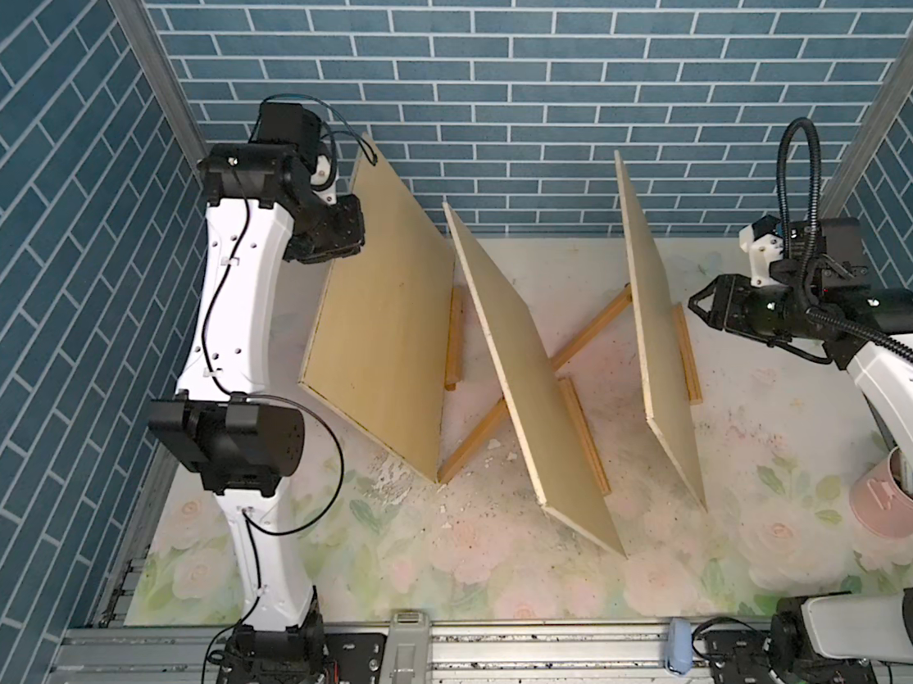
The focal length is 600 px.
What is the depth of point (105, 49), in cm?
85.9
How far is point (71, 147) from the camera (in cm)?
78.2
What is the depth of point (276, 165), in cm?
54.6
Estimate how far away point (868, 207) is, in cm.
110.2
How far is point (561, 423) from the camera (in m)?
0.910
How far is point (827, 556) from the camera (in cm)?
85.1
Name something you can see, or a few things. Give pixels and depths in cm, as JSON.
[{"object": "left wooden easel", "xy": [454, 365], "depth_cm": 96.7}, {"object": "middle wooden easel", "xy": [457, 369], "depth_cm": 96.3}]
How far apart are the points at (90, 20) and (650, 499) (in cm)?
103.7
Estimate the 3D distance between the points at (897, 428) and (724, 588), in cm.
42.8
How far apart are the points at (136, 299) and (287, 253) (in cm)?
36.4
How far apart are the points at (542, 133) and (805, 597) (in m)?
0.788
